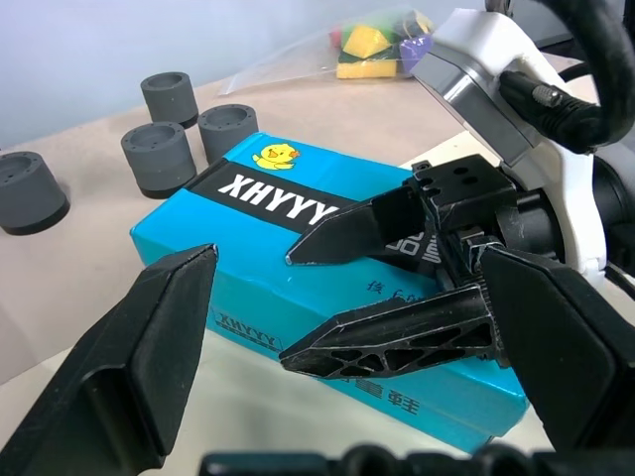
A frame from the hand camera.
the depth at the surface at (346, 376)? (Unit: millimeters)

133 mm

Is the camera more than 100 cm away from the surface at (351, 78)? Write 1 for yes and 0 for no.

0

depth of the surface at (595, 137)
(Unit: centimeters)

8.9 cm

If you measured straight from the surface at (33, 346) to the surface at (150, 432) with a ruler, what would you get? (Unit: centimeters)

28.0 cm

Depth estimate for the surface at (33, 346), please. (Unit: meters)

0.278 m

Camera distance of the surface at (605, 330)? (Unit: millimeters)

63 mm

